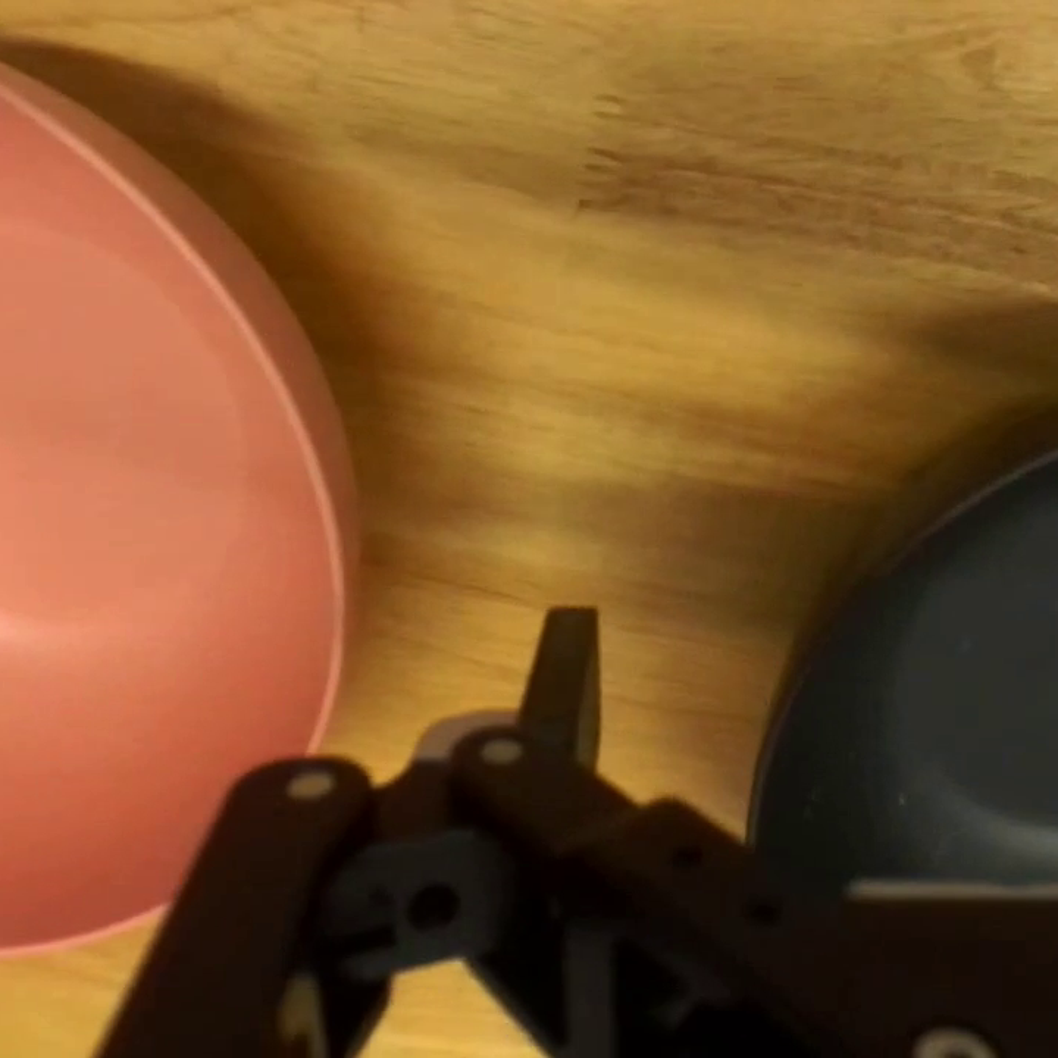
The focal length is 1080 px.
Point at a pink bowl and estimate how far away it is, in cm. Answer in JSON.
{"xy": [43, 475], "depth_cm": 24.1}
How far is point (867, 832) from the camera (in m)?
0.244
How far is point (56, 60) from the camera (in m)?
0.207
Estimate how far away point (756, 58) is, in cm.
20.4
